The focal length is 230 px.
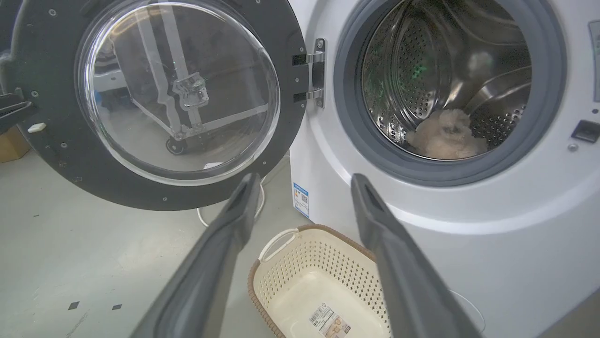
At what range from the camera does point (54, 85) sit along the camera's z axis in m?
0.287

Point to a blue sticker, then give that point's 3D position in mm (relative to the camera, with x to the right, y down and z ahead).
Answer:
[301,200], at (9, 105, 737)

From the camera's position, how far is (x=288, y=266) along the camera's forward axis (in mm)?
574

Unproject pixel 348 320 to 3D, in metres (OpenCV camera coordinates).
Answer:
(0.116, 0.352, 0.518)

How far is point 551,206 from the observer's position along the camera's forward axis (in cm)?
27.7

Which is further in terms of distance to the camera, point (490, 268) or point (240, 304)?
point (240, 304)

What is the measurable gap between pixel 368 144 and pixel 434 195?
0.519 ft

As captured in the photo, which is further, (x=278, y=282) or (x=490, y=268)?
(x=278, y=282)

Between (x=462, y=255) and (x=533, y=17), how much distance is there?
1.165 feet

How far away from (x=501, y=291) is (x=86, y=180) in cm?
70.1

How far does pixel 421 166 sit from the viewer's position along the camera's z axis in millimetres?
429

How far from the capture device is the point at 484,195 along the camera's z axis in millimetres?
342

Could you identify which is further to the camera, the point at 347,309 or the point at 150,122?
the point at 347,309

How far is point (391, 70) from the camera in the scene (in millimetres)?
719

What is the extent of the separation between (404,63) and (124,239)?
1068mm

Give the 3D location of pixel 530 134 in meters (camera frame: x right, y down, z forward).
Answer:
(0.292, -0.041, 0.274)

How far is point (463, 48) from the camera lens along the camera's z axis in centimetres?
58.7

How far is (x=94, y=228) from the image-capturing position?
0.794m
